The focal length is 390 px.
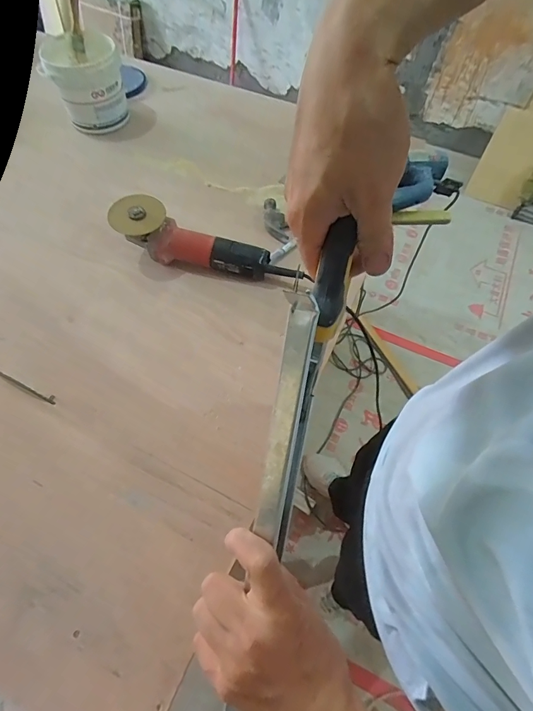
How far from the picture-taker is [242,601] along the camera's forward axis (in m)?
0.270

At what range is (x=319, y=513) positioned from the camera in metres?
1.233

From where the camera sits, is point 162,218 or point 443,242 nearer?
point 162,218

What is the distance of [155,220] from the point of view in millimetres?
664

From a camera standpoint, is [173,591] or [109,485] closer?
[173,591]

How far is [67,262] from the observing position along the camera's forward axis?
73.4 cm

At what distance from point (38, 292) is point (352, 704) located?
72.9 cm

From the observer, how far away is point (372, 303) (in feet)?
5.344

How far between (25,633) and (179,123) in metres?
0.996

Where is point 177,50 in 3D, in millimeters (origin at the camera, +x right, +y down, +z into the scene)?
(-453, -1545, 1981)

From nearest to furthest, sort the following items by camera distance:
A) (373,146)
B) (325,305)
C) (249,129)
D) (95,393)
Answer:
1. (373,146)
2. (325,305)
3. (95,393)
4. (249,129)

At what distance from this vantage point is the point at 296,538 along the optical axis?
120.1 cm

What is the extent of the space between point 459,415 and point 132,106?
3.418 ft

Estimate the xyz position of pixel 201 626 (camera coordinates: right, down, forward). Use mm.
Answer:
(-46, 192, 278)

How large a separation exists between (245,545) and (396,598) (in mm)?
194

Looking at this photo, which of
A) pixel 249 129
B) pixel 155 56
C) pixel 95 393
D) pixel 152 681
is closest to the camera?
pixel 152 681

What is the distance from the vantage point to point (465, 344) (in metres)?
1.520

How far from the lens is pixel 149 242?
26.56 inches

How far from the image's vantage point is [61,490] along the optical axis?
0.536 metres

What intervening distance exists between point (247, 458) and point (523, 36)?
1.927 m

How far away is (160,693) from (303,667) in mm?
282

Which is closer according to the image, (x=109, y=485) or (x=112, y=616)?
(x=112, y=616)

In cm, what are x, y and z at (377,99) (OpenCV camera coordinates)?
(5.6, -12.8, 19.5)
